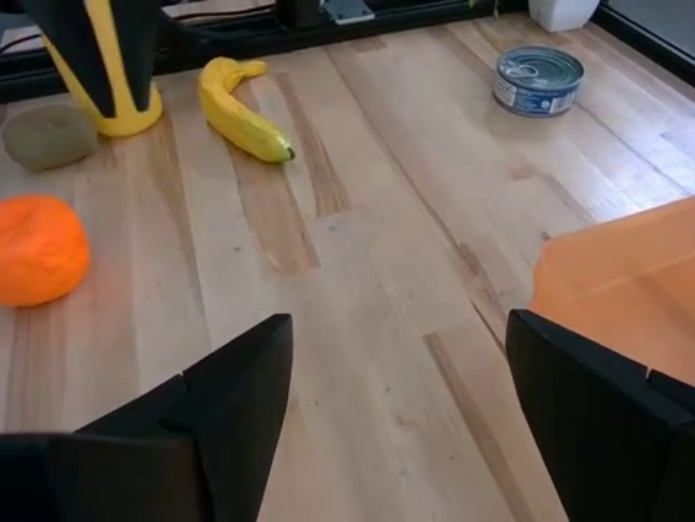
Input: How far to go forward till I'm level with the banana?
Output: 336 millimetres
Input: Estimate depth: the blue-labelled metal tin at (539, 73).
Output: 467 millimetres
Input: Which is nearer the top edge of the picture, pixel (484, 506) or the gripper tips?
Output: the gripper tips
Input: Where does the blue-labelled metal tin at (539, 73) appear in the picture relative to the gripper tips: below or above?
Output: above
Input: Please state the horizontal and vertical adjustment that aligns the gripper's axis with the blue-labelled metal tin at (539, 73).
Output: right 162 millimetres; up 62 millimetres
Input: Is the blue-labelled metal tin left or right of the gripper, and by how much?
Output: right 162 millimetres
